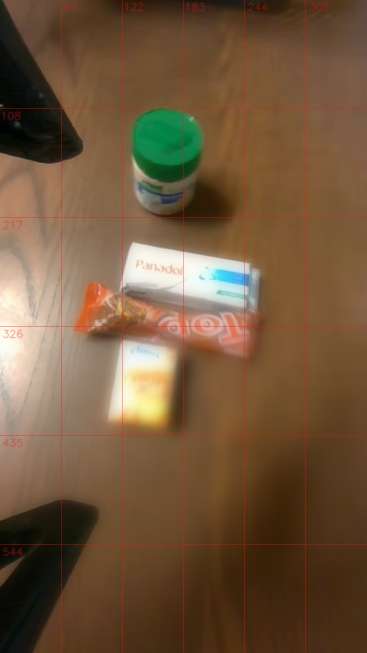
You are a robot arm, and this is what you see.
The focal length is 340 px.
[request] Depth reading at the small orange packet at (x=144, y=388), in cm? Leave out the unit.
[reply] 30.3
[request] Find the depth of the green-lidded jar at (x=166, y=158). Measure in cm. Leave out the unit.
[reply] 30.4
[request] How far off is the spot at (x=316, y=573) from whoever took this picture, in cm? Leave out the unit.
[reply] 30.5
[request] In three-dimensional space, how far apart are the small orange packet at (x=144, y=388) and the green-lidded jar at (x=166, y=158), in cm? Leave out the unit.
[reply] 21.0
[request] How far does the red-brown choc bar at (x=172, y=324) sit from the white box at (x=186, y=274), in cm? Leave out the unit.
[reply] 5.4
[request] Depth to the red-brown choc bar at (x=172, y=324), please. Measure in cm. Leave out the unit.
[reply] 32.1
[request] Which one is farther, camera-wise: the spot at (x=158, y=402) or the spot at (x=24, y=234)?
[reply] spot at (x=24, y=234)
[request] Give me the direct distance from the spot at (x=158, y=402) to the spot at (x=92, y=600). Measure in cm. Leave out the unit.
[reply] 17.0
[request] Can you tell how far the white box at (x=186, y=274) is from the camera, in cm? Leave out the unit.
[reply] 33.4
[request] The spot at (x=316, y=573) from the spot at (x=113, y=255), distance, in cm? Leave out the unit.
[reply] 36.3
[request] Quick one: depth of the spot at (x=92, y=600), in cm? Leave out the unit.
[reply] 28.0
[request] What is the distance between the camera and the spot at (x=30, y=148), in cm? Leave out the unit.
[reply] 8.9
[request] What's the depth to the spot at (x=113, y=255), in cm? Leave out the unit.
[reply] 36.0
